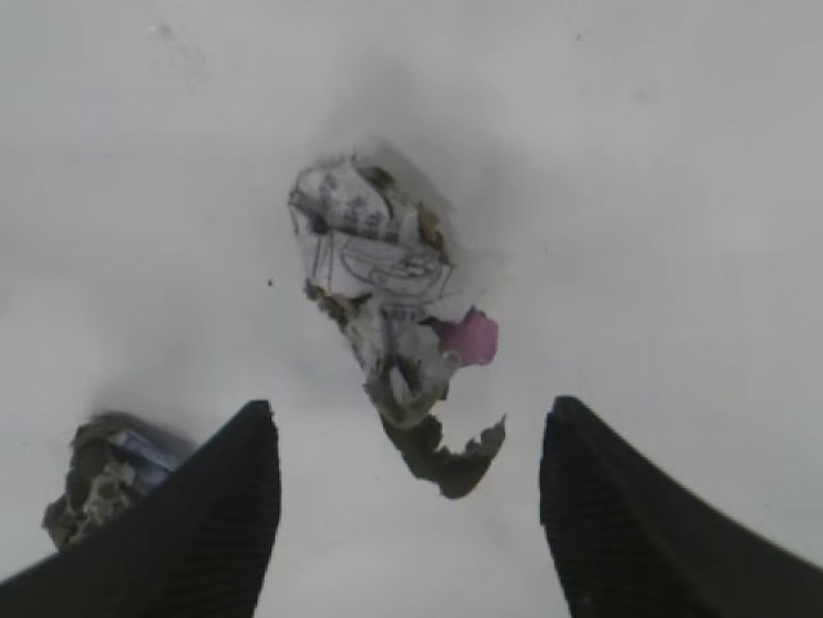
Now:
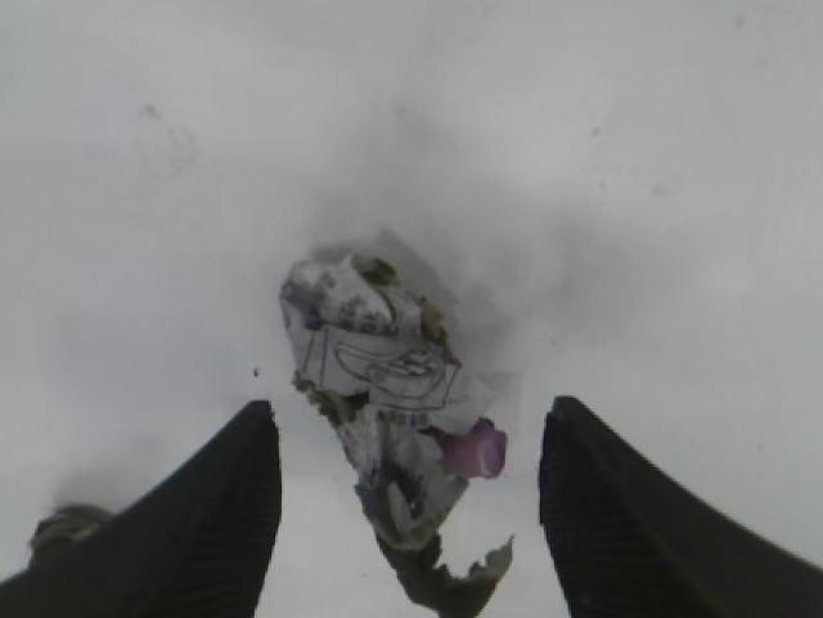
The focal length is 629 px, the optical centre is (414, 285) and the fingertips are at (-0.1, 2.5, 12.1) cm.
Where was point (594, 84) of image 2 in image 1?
out of view
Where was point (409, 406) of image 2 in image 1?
[409, 303]
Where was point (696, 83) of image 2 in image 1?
out of view
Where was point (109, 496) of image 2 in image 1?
[141, 405]
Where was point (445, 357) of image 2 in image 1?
[442, 259]
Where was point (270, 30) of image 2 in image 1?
out of view
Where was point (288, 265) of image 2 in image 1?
[295, 173]
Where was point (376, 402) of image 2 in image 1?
[378, 298]
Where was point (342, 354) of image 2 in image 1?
[347, 259]
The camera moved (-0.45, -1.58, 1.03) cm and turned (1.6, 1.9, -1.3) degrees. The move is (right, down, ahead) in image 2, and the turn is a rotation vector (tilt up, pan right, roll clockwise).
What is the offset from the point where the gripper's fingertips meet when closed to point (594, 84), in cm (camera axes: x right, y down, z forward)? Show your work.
Same point in image 1: out of view, so can't triangulate
Estimated depth ≈ 11.3 cm
Right of the camera = (x − centre x) × depth / focal length = (594 − 414) × 11.3 / 629 = 3.2 cm
Down from the camera = (y − centre y) × depth / focal length = (84 − 285) × 11.3 / 629 = -3.6 cm
From the fingertips = (right, down, depth) − fingertips = (3.2, -3.6, 11.3) − (-0.1, 2.5, 12.1) = (3.3, -6.1, -0.8) cm
Between the fingers? no
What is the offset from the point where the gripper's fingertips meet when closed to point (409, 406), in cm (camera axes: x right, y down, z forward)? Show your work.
Same point in image 1: (409, 303)
Lens distortion: small
Corrected for the turn = (409, 303) rotated by (-1.6, -1.9, 1.3) degrees = (388, 320)
Parallax in y = 320 − 406 = -86 px
Pixels from centre = 320 − 285 = 35 px
Depth = (focal length × move down − pixels from centre × move ahead) / parallax = (629 × (-1.58) − 35 × 1.03) / (-86) = (-993.82 − 36.05) / (-86) = -1029.87 / (-86) = 12.0 cm
Right of the camera = (x − centre x) × depth / focal length = (409 − 414) × 12.0 / 629 = -0.1 cm
Down from the camera = (y − centre y) × depth / focal length = (406 − 285) × 12.0 / 629 = 2.3 cm
From the fingertips = (right, down, depth) − fingertips = (-0.1, 2.3, 12.0) − (-0.1, 2.5, 12.1) = (0.0, -0.2, -0.1) cm
Between the fingers? yes
